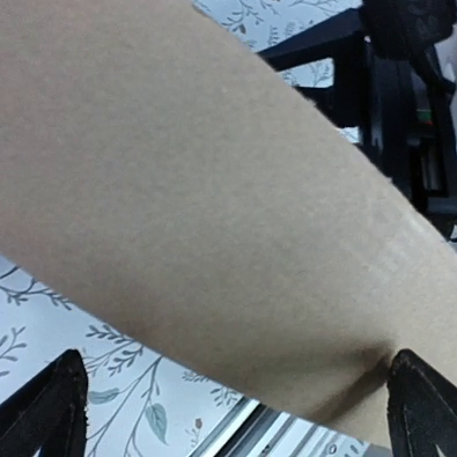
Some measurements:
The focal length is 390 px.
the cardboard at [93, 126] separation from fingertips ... 7.1cm
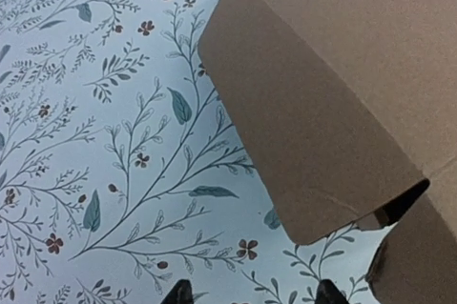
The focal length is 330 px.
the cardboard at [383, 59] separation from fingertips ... 9.8cm
